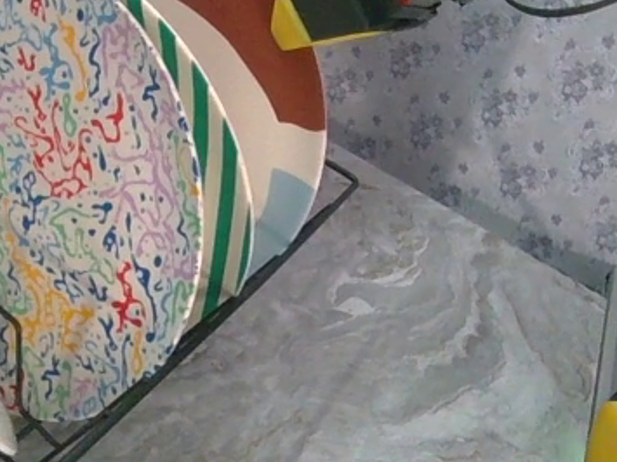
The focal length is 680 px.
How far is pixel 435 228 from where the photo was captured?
71.5 cm

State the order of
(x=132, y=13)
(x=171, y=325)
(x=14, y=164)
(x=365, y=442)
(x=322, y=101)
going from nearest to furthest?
(x=132, y=13), (x=171, y=325), (x=14, y=164), (x=322, y=101), (x=365, y=442)

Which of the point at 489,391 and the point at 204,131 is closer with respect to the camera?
the point at 204,131

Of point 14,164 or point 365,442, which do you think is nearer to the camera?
point 14,164

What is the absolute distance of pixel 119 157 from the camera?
1.040ft

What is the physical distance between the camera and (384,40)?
30.96 inches

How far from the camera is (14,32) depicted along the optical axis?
0.326 meters

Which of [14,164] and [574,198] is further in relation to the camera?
[574,198]

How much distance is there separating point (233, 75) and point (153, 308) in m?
0.158

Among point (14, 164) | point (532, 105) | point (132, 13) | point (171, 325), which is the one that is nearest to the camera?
point (132, 13)

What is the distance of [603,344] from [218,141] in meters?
0.500

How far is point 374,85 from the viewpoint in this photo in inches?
32.16

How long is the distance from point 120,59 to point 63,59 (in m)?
0.037

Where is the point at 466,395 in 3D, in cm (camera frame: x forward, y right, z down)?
(54.7, 12.0, 12.5)

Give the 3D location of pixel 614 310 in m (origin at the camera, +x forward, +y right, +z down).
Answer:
(0.719, 0.303, 0.078)

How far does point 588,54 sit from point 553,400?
35.1 cm

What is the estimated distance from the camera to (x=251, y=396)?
46.8 cm

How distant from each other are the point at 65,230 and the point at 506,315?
0.436 metres

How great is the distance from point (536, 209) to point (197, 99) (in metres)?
0.592

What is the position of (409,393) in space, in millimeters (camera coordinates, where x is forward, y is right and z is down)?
(525, 73, 120)

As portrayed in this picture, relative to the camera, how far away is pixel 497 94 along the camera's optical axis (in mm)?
763

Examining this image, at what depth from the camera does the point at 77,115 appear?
0.321 meters

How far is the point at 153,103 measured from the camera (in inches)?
11.79
